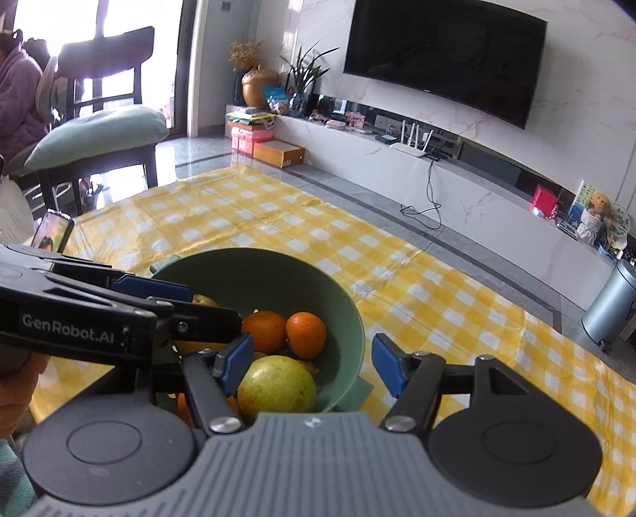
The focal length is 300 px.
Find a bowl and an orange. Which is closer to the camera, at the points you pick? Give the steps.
Bowl: pixel (246, 280), depth: about 30.7 cm
Orange: pixel (305, 329), depth: about 26.1 cm
Comparison: 26.1 < 30.7
Closer: orange
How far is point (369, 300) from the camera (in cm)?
38.1
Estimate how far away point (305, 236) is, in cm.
48.1
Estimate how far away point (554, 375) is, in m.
0.302
